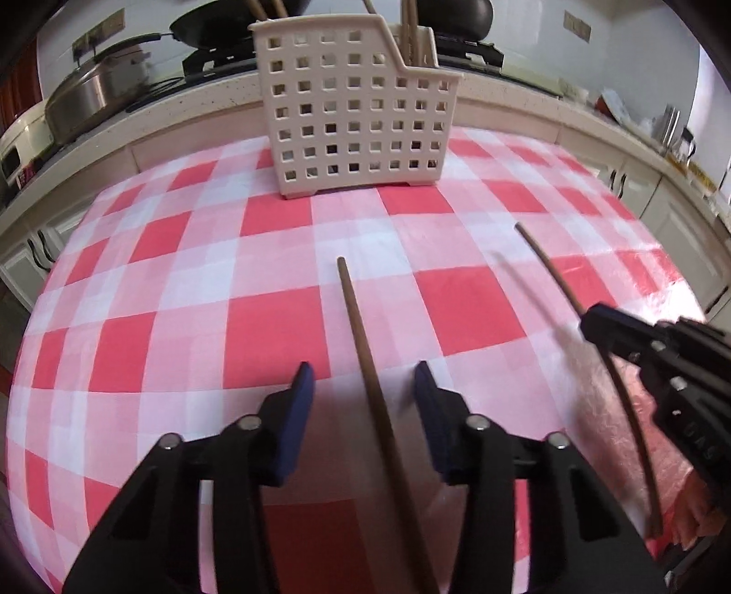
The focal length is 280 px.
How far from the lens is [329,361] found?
135 millimetres

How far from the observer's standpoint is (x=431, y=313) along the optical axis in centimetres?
15.3

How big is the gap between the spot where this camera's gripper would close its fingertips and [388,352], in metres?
0.017

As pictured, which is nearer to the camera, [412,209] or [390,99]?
[390,99]

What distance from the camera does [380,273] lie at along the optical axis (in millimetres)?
169

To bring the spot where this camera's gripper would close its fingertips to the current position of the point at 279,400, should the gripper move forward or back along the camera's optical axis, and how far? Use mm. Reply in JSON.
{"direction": "back", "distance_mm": 40}

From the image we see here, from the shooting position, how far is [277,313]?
0.497 feet

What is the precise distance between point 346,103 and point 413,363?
0.174m

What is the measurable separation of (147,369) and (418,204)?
0.742ft

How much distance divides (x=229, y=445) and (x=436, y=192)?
23.6cm

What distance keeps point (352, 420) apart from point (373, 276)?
0.279ft

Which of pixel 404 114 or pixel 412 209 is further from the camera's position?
pixel 412 209

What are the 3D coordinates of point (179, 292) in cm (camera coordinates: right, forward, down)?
(-12.3, 15.9, -0.5)

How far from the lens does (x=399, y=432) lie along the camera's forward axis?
4.50 inches

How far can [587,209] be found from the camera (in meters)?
0.242

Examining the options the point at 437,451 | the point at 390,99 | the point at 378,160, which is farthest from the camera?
the point at 378,160

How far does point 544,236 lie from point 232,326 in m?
0.245

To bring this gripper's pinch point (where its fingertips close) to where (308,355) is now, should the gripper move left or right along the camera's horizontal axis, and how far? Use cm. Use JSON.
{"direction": "left", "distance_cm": 2.7}

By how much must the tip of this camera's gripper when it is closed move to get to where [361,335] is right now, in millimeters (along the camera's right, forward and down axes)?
(-1, 13, -17)

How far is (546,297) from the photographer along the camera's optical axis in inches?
6.37

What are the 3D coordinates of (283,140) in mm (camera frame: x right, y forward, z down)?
(-59, 175, -116)

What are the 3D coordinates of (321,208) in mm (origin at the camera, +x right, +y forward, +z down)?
(-33, 210, -72)

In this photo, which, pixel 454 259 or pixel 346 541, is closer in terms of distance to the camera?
pixel 346 541

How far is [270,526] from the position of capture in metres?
0.086

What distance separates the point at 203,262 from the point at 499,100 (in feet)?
1.416

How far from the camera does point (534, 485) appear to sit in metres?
0.060

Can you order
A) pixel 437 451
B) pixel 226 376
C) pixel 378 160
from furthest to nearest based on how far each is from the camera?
pixel 378 160, pixel 226 376, pixel 437 451
